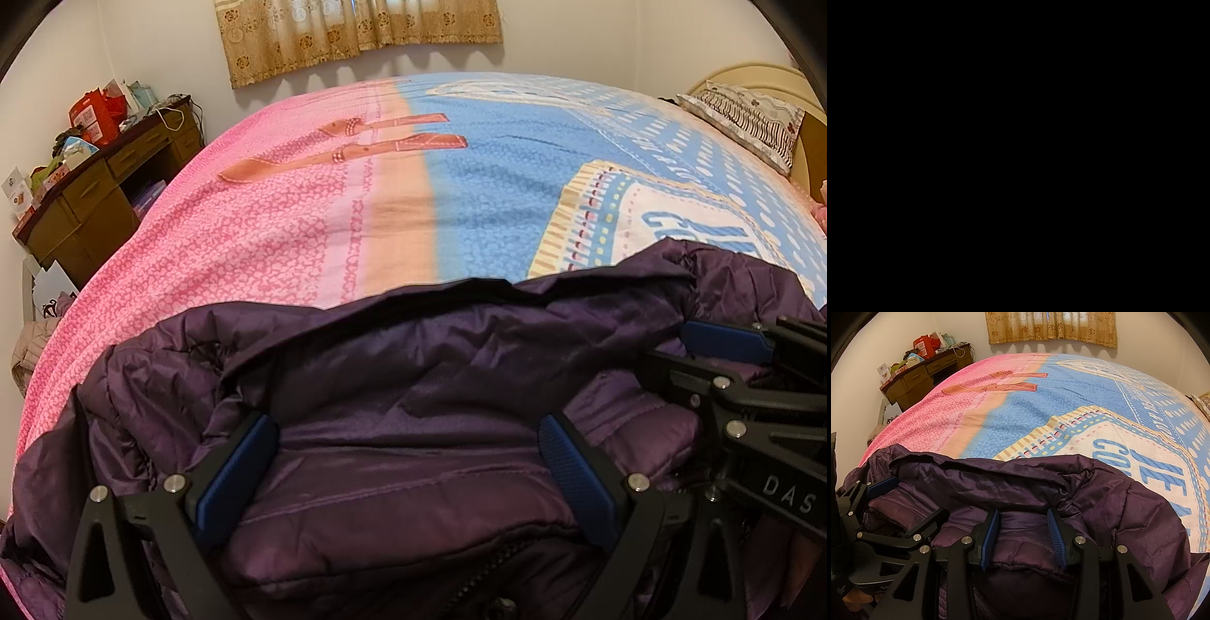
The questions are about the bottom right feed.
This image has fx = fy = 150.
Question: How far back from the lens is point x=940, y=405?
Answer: 10.7 inches

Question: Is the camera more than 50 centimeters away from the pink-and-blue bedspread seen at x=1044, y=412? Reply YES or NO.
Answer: NO

